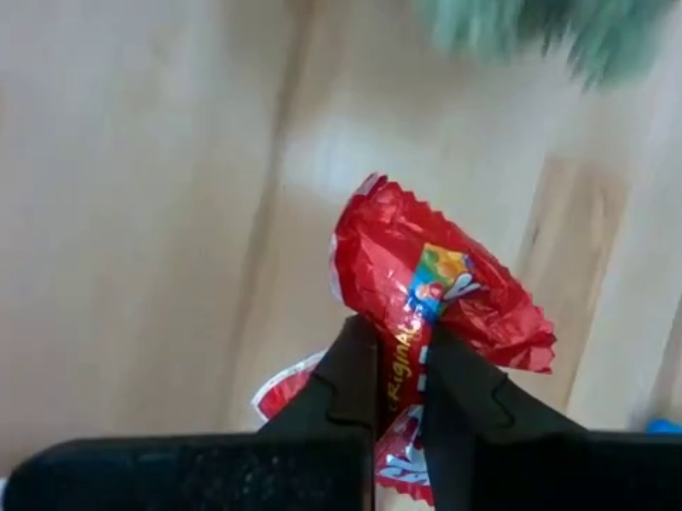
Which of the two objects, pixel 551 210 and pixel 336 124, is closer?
pixel 336 124

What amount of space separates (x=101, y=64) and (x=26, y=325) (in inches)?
3.28

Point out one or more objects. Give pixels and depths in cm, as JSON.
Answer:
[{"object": "red candy", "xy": [436, 290], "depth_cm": 9.1}]

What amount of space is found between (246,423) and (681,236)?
198 millimetres

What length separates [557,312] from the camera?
0.610 ft

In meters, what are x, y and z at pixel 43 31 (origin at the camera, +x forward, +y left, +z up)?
(0.136, 0.087, 0.065)

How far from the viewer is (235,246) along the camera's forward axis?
155 millimetres

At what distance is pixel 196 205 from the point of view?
0.15 m

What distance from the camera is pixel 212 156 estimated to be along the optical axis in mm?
150

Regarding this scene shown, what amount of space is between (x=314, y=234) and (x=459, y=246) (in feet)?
0.23

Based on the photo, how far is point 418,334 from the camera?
0.09 metres

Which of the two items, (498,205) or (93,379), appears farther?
(498,205)

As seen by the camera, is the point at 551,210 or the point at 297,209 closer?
the point at 297,209

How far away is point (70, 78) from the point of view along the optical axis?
139 millimetres

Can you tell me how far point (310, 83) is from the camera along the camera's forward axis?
15.4 cm

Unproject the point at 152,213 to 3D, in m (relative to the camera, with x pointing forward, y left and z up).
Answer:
(0.148, 0.060, 0.013)

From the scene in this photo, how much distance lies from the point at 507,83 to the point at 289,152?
0.09 m

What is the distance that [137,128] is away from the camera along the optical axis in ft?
0.47
